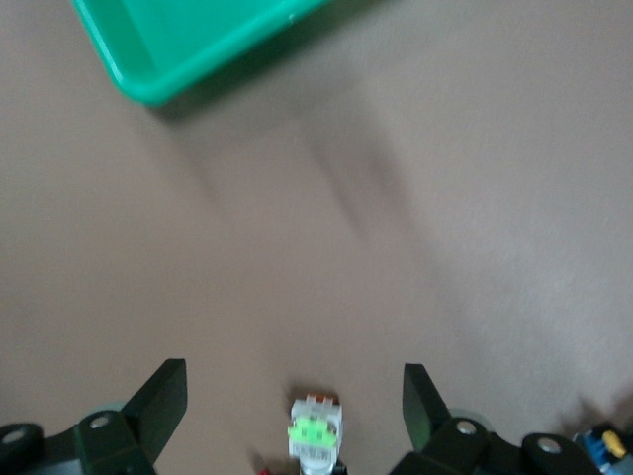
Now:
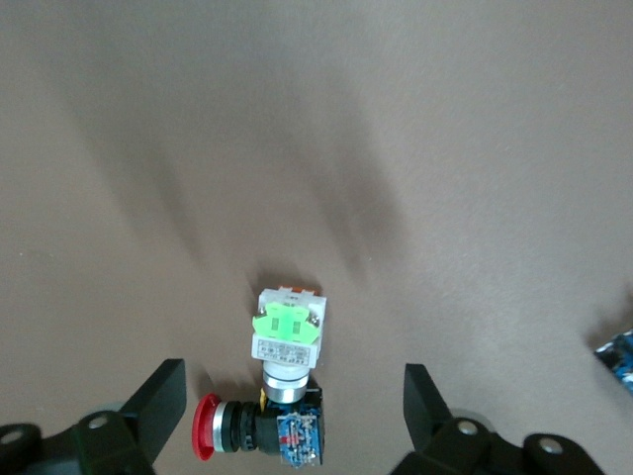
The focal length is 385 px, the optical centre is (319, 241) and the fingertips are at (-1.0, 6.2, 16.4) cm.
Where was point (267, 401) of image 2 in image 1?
out of view
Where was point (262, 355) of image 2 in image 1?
[297, 453]
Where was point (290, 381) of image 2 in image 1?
[319, 470]
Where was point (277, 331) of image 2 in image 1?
[305, 437]
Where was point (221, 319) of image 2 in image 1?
[265, 415]
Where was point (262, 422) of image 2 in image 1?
out of view
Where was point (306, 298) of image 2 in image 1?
[326, 408]
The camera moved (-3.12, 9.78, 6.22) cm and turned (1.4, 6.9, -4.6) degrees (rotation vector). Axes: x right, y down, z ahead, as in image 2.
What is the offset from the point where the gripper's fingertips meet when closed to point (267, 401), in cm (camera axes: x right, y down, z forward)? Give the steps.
In image 1: out of view, so can't triangulate
Depth ~ 23.2 cm
Right of the camera = (x - centre x) * depth / focal length = (267 - 319) * 23.2 / 385 = -3.1 cm
Down from the camera = (y - centre y) * depth / focal length = (401 - 241) * 23.2 / 385 = 9.6 cm
Offset = (right, down, depth) - fingertips = (-3.1, 9.6, 23.2) - (-1.0, 6.2, 16.4) = (-2.1, 3.4, 6.8) cm
Would the fingertips close on that exact spot? no
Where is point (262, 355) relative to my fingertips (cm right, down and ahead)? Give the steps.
In image 1: (297, 453)
Lens distortion: small
With the camera's turn undone = (297, 453) rotated by (-1.4, -6.9, 4.6) degrees = (231, 465)
Disparity in y = 465 - 355 = 110 px
Pixels from centre = 465 - 241 = 224 px
Depth = (focal length * move down - pixels from centre * move ahead) / disparity = (385 * 9.78 - 224 * 6.22) / 110 = (3765.3 - 1393.28) / 110 = 2372.02 / 110 = 21.6 cm
Right of the camera = (x - centre x) * depth / focal length = (262 - 319) * 21.6 / 385 = -3.2 cm
Down from the camera = (y - centre y) * depth / focal length = (355 - 241) * 21.6 / 385 = 6.4 cm
Offset = (right, down, depth) - fingertips = (-3.2, 6.4, 21.6) - (-1.0, 6.2, 16.4) = (-2.2, 0.2, 5.2) cm
Would the fingertips close on that exact spot? no
